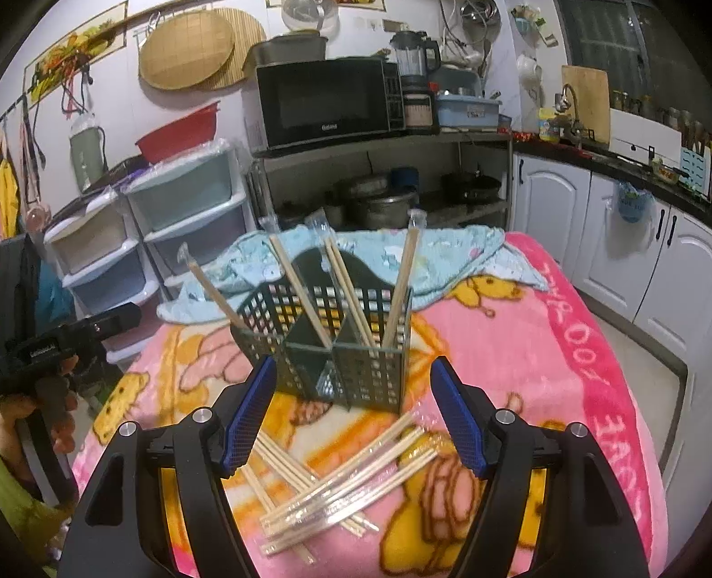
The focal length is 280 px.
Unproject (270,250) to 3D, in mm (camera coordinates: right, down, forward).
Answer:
(-185, -83, 577)

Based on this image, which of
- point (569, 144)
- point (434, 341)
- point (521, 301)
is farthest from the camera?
point (569, 144)

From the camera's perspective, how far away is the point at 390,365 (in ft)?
0.75

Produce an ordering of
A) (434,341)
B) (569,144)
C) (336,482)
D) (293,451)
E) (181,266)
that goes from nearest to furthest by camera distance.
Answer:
(336,482) → (293,451) → (434,341) → (181,266) → (569,144)

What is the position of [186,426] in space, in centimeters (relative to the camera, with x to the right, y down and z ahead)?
(-5.3, 4.3, 6.6)

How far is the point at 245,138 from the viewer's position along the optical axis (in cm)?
89.4

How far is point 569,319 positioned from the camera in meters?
0.33

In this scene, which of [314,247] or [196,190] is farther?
[196,190]

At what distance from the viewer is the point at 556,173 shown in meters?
0.93

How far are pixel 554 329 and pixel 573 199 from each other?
100.0 cm

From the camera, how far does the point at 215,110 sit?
23.83 inches

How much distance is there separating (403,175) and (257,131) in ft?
2.02

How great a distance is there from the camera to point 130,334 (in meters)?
0.70

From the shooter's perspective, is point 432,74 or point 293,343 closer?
point 293,343

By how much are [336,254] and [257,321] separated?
0.12 metres

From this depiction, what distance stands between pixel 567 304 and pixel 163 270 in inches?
40.58

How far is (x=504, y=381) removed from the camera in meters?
0.28

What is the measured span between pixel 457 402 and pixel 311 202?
1.11m

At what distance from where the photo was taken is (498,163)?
1.19m

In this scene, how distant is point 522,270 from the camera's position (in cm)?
45.9

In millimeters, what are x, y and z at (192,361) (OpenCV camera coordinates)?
(-260, 116, 374)

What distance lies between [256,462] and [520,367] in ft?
1.07
